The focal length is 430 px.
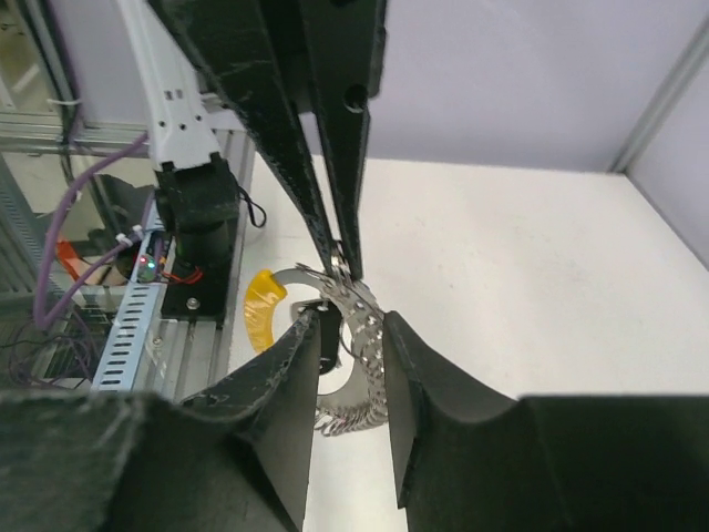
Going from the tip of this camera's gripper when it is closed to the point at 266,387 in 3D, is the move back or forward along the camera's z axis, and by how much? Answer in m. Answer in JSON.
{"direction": "back", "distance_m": 0.068}

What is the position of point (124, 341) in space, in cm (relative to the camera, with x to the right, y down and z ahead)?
(-24.6, 7.7, 45.4)

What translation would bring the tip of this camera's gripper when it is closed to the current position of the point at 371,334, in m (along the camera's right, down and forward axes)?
(0.008, 0.009, 0.026)

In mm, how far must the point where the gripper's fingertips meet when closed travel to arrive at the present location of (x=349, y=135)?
62

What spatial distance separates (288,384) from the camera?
0.088m

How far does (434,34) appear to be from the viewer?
2.185 feet

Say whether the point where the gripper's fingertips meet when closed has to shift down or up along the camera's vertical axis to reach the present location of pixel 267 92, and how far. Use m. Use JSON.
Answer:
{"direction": "up", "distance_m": 0.070}

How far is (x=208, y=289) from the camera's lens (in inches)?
20.00

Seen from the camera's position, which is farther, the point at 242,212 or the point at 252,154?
the point at 252,154

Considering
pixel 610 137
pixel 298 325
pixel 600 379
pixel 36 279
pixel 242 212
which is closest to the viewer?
pixel 298 325

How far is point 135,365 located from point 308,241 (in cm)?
26.0

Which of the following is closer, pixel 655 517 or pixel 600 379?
pixel 655 517

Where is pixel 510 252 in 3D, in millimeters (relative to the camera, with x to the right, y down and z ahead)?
(225, -25, 630)

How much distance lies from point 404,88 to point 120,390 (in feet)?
2.000

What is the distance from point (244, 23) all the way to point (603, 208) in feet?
2.552

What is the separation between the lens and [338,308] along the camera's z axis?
0.574 feet

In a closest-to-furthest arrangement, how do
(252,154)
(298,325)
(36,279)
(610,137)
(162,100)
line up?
(298,325), (162,100), (252,154), (610,137), (36,279)

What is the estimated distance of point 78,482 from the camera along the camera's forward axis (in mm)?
30

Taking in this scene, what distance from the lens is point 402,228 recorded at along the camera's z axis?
63.5 centimetres

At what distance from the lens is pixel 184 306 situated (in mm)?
488

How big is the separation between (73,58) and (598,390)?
2.797ft

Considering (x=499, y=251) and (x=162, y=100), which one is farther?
(x=499, y=251)

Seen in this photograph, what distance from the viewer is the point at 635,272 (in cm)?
63.5

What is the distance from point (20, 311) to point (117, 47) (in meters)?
0.677

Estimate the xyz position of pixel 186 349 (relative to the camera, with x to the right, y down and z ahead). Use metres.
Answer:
(-0.180, 0.086, 0.457)

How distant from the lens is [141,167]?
27.64 inches

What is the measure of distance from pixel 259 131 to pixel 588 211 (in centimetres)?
73.1
